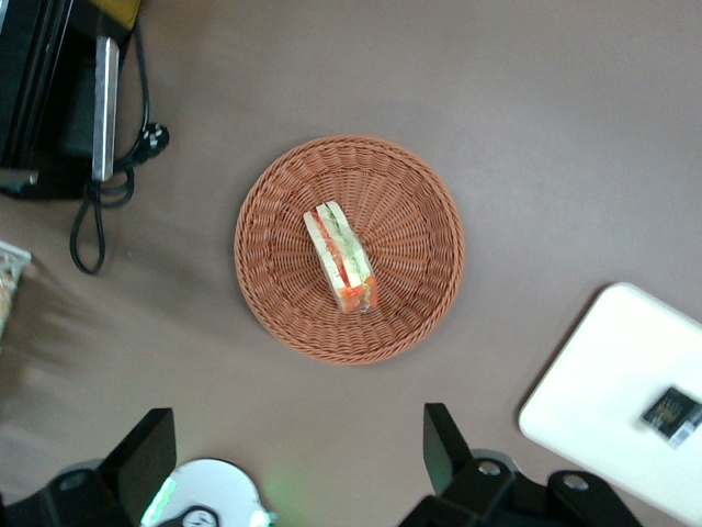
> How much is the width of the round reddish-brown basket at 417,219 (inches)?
11.5 inches
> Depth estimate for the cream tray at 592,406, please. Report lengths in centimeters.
63.7 centimeters
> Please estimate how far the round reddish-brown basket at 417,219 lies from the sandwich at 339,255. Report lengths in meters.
0.139 meters
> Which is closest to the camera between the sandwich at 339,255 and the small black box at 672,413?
the sandwich
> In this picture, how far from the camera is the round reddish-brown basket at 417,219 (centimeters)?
57.4 centimeters
